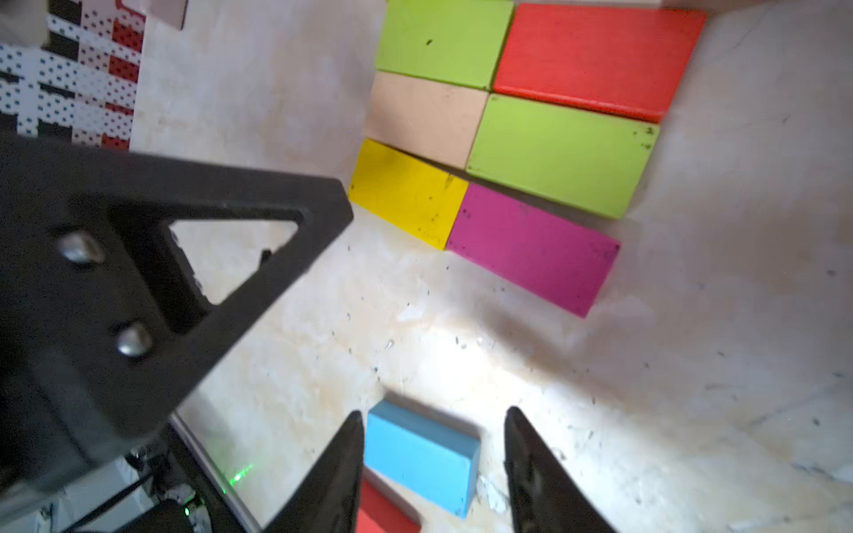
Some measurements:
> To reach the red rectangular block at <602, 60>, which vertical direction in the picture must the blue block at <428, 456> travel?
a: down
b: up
b
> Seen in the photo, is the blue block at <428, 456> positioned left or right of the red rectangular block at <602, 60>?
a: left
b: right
a
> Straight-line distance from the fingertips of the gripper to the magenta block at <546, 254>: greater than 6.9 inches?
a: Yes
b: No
b
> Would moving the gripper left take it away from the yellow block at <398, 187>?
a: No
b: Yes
a
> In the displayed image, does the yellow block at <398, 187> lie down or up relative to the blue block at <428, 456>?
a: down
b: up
b
